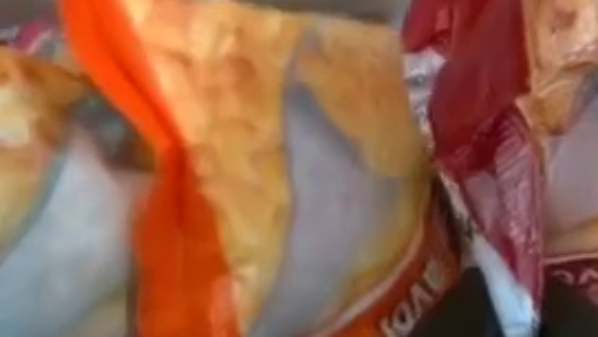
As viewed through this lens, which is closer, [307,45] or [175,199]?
[175,199]

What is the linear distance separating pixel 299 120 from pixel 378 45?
2.6cm

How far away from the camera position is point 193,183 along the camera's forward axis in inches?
3.31

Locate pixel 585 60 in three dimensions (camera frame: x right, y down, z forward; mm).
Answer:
(43, -16, 101)

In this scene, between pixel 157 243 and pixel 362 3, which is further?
pixel 362 3

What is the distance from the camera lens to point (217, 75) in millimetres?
92

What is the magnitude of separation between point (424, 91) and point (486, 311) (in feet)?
0.138

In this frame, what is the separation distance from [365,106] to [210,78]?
0.091ft

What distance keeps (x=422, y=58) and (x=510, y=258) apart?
4.3 centimetres

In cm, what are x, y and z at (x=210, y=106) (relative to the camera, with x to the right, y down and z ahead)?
(-1.0, -0.7, 8.9)

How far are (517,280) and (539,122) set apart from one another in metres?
0.025

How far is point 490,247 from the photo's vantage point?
0.293 ft

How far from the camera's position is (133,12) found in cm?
8.7

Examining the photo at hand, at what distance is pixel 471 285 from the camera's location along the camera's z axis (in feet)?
0.310

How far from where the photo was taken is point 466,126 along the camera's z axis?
0.103 metres

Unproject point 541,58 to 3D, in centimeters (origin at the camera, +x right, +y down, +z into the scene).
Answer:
(3.5, -1.6, 10.0)

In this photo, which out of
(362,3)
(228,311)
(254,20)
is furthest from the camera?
(362,3)

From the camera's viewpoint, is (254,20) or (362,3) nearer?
(254,20)

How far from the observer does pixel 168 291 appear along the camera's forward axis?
82 millimetres

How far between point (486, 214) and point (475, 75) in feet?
0.078

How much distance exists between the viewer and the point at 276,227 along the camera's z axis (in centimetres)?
8.9

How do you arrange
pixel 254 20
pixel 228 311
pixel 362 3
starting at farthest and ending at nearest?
pixel 362 3
pixel 254 20
pixel 228 311

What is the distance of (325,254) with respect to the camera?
0.308 ft
